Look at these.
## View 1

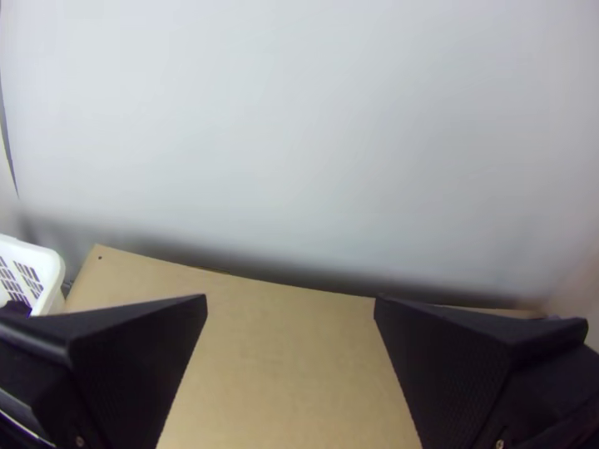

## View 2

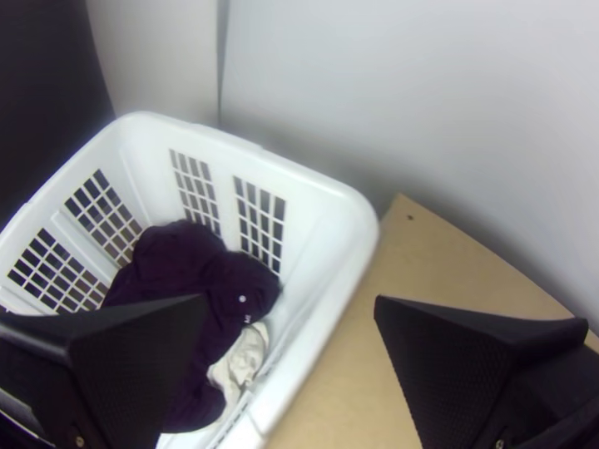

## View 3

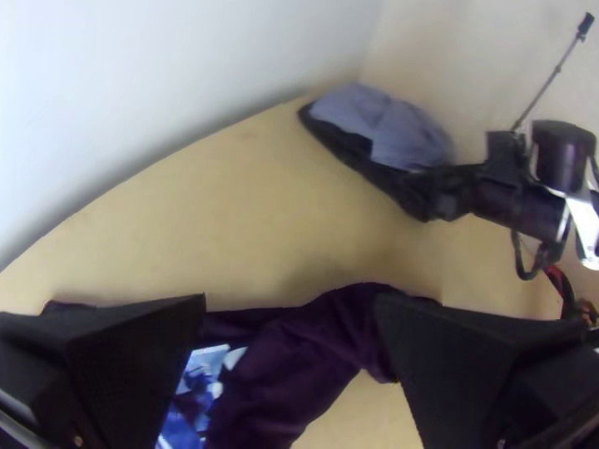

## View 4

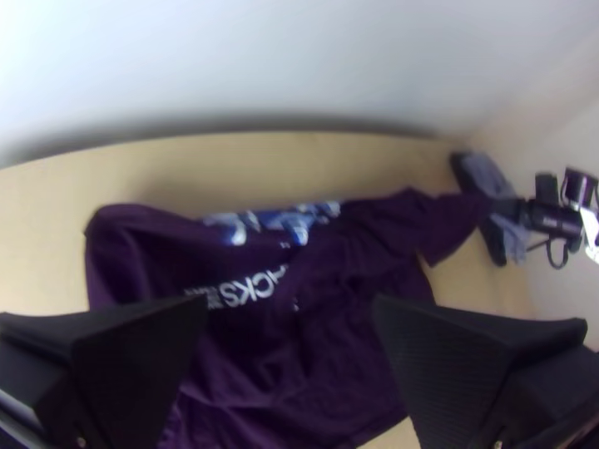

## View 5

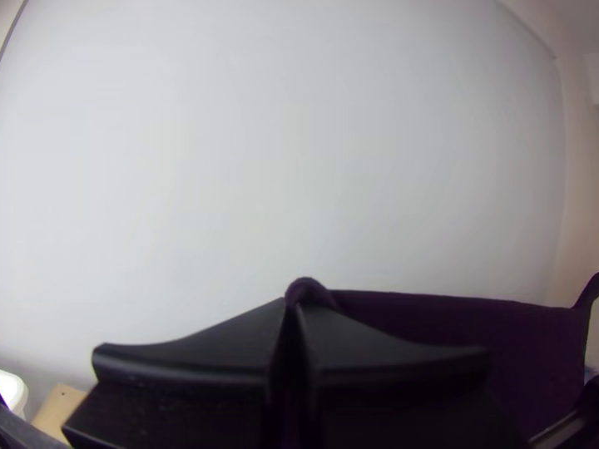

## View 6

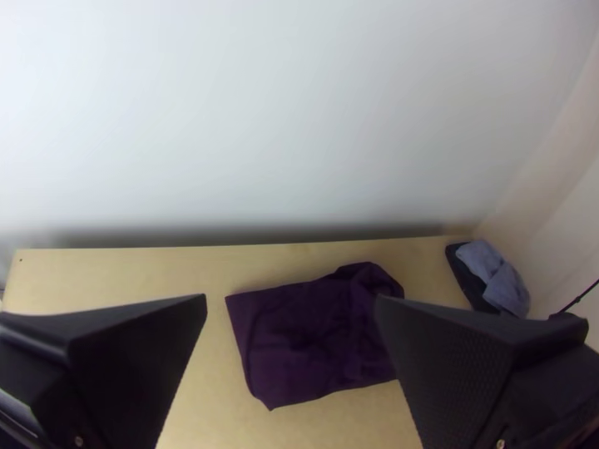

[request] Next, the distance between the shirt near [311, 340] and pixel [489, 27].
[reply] 71.0 cm
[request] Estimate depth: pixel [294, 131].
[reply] 50.8 cm
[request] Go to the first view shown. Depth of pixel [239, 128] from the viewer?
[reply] 40.8 cm
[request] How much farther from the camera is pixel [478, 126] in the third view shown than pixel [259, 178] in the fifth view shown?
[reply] 86.2 cm
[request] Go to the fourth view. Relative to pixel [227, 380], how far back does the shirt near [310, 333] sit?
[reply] 7.3 cm
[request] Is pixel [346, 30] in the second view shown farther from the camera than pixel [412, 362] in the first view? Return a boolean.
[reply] true
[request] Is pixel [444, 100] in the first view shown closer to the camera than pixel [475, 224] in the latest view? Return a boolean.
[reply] true
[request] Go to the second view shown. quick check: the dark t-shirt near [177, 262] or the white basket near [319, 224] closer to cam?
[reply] the white basket
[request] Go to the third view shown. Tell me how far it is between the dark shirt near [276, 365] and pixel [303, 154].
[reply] 33.5 cm
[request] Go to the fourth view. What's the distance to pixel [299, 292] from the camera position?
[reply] 35.5 cm
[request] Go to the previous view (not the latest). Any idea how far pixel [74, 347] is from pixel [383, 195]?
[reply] 64.9 cm
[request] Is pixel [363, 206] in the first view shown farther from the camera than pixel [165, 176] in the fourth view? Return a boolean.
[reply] true
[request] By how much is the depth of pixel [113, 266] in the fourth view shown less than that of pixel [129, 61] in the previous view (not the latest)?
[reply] 10.0 cm
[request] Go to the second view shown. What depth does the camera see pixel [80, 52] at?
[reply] 55.9 cm
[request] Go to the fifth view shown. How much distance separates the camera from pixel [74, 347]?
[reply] 40.8 cm
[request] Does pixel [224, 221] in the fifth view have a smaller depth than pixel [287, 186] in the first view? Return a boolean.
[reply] true
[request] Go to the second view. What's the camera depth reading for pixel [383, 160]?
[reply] 44.3 cm
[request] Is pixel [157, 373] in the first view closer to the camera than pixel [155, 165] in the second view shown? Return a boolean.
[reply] true
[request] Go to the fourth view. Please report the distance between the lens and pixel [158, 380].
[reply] 6.8 cm
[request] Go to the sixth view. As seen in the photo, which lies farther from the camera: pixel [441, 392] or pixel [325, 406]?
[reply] pixel [325, 406]
